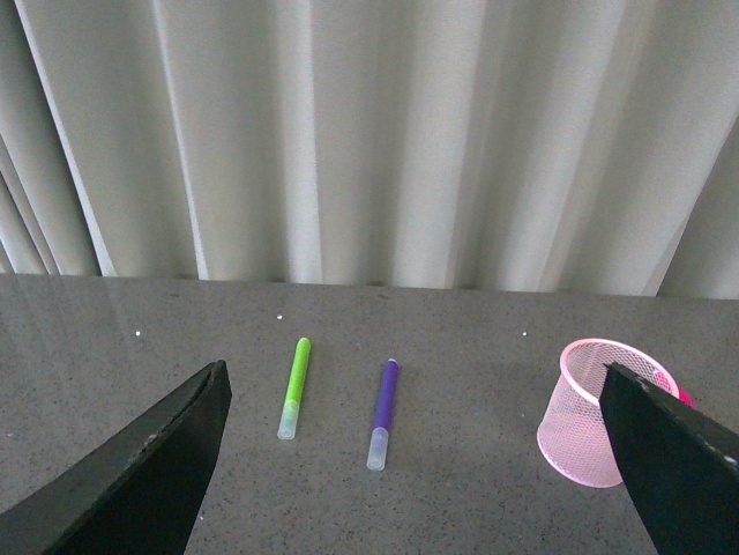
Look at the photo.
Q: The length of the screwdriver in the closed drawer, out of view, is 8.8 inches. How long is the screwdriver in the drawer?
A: 8.8 inches
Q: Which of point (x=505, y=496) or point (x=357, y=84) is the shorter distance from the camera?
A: point (x=505, y=496)
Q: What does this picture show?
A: It shows a gripper's view of two markers and a pink mesh cup on a dark grey surface in front of pale curtains.
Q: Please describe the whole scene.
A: A green marker and a purple marker lie on a dark grey speckled surface, with a pink mesh cup standing to the right. Pale grey curtains hang behind the surface. Two dark gripper fingers reach in from the lower left and lower right, and the right one partly covers the cup.
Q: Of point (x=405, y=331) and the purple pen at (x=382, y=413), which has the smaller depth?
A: purple pen at (x=382, y=413)
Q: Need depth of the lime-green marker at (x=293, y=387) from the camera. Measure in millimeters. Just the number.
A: 468
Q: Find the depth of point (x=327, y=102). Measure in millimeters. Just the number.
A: 515
